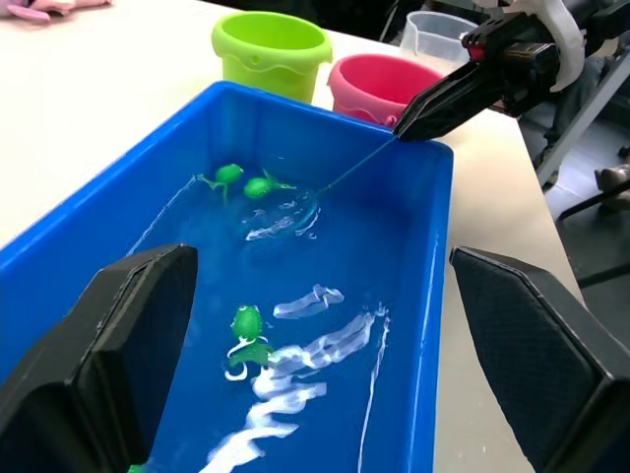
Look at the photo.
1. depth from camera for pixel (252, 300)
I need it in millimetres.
224 mm.
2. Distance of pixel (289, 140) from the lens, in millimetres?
291 mm.
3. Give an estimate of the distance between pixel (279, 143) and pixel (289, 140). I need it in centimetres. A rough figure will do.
1 cm.
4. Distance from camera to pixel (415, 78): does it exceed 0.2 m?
Yes.
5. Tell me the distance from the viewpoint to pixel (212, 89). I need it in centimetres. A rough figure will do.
28 cm.
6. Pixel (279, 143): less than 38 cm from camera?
Yes.
